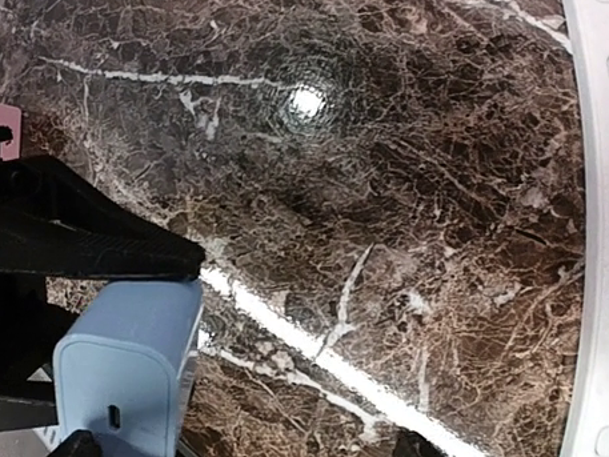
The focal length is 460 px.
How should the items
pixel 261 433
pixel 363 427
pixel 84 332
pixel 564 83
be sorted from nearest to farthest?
1. pixel 84 332
2. pixel 564 83
3. pixel 363 427
4. pixel 261 433

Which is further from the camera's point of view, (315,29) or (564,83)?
(315,29)

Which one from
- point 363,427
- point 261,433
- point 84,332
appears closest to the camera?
point 84,332

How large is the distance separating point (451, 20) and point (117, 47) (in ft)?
0.803

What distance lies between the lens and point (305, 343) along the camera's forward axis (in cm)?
25.4

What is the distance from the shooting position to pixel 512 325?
0.213 metres

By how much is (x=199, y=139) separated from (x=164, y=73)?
2.39 inches

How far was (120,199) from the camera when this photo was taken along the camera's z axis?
1.013 ft

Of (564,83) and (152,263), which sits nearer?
(152,263)

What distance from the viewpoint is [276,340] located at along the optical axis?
0.261m

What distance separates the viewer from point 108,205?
0.440 feet

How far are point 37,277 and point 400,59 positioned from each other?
210 millimetres

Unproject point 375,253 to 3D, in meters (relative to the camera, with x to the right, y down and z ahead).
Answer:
(0.038, 0.013, 0.241)

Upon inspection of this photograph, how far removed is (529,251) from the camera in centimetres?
21.1

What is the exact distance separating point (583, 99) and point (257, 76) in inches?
7.31

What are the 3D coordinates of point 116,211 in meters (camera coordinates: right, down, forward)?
(-0.058, -0.005, 0.134)

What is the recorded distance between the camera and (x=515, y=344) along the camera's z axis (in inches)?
8.35

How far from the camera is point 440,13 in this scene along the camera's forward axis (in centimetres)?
22.8

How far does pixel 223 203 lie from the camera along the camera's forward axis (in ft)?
0.906

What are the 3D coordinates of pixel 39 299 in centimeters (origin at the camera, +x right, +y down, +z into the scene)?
(-10.5, 2.9, 15.9)

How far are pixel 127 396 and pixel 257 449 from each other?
0.675 ft

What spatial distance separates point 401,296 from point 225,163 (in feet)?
0.431

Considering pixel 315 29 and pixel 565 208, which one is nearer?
pixel 565 208
